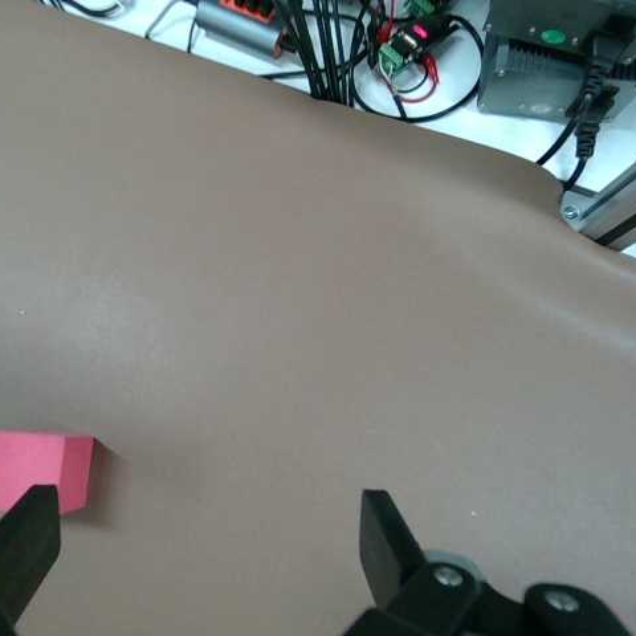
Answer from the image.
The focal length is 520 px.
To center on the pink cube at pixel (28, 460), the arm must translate left.
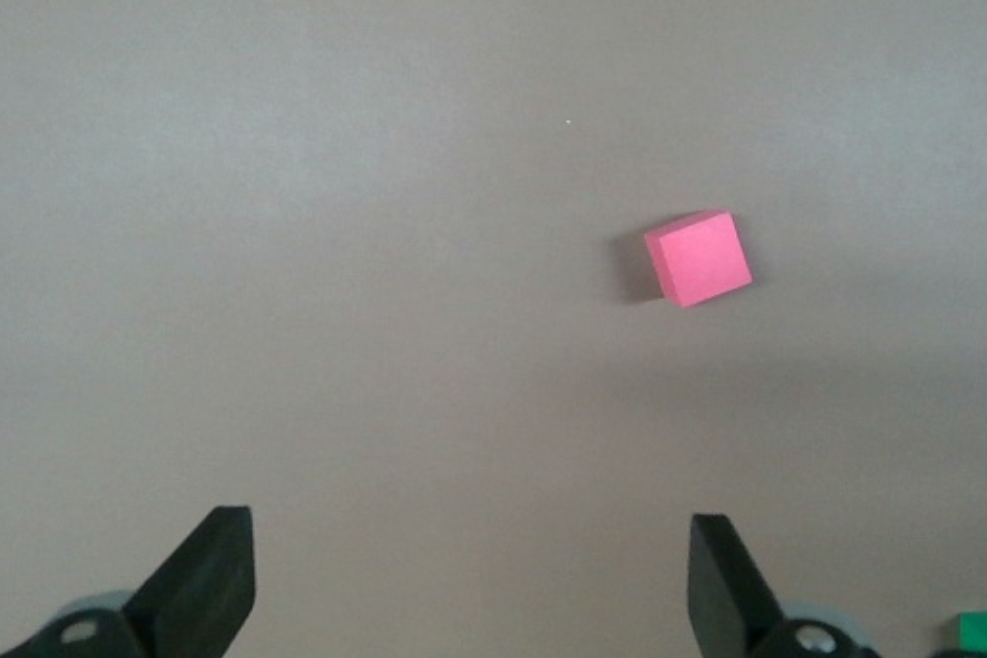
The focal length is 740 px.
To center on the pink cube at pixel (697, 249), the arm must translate right.
